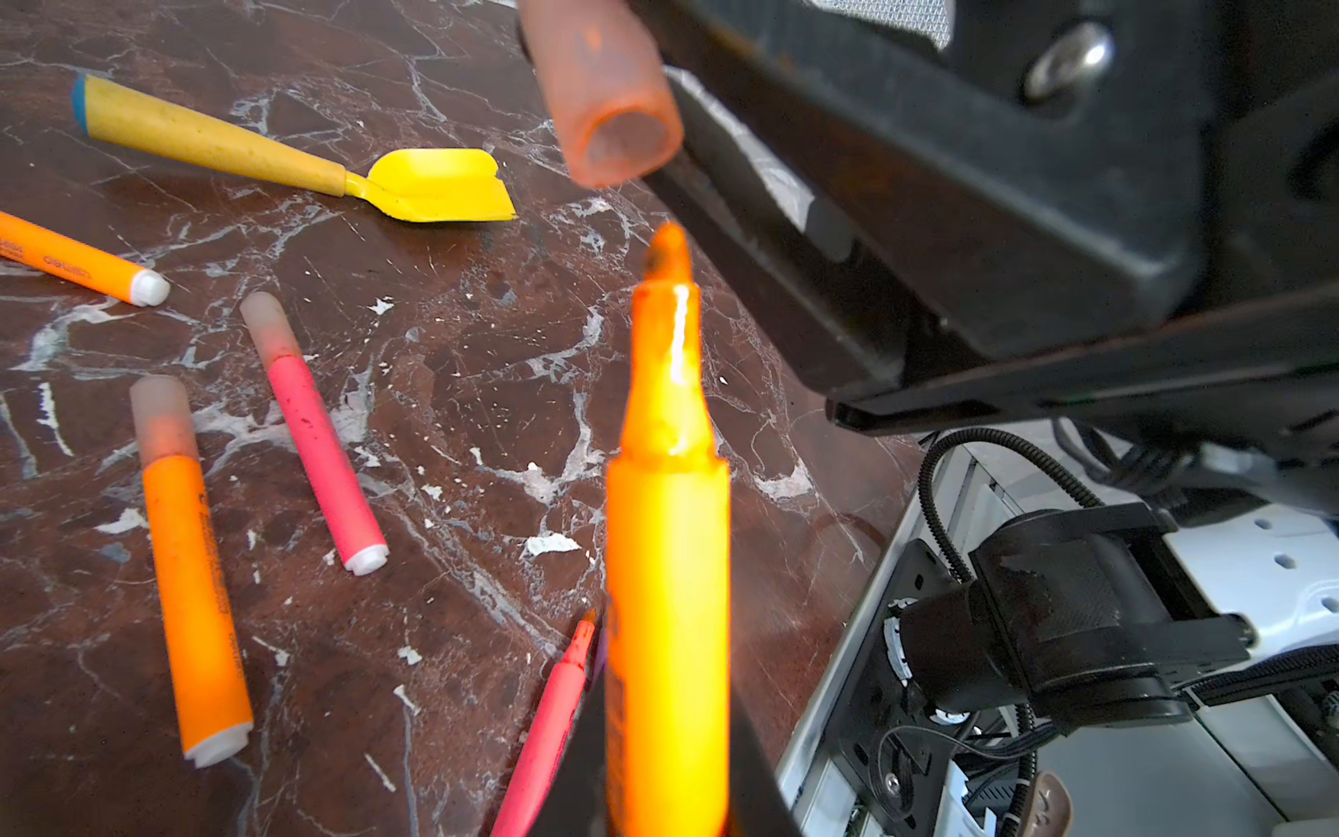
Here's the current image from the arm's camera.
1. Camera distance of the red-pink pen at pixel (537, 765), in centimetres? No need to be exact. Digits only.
18
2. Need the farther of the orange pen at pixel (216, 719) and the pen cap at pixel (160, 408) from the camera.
pen cap
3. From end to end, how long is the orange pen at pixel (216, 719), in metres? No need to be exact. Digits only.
0.13
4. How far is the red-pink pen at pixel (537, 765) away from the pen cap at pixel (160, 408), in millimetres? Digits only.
191
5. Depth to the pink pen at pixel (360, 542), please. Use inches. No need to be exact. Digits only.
7
